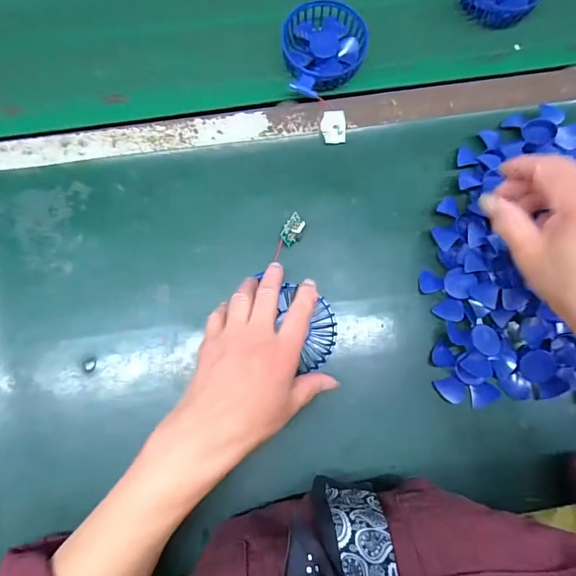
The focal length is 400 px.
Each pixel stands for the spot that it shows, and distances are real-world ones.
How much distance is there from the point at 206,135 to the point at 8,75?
52.3 centimetres

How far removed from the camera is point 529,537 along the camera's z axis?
0.234 metres

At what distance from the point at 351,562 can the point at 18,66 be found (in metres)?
0.882

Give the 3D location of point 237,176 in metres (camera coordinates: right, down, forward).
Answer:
(-0.051, -0.113, 0.408)

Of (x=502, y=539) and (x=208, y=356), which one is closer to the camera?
(x=502, y=539)

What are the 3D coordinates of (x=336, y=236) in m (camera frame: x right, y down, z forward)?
(0.050, -0.052, 0.411)

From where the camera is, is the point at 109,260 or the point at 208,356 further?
the point at 109,260

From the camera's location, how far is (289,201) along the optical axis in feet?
1.339

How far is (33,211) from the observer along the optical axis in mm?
400

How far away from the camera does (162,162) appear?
16.08 inches

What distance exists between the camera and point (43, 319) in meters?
0.382

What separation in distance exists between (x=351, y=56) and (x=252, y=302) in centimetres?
30.2

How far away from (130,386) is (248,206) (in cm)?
20.7

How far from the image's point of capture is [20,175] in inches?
15.84

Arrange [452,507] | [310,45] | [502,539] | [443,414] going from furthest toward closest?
[310,45] > [443,414] > [452,507] > [502,539]

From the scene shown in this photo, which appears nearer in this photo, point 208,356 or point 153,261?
point 208,356

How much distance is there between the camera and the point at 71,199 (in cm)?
40.5

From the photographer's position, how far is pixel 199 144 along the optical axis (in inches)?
16.69

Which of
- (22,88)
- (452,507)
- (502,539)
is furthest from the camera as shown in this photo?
(22,88)

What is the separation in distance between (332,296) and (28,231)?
30.6cm

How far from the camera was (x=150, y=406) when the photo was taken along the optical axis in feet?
1.230

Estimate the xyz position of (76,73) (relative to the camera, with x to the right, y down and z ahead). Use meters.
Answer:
(-0.402, -0.407, 0.766)

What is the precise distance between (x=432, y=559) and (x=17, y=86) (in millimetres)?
883
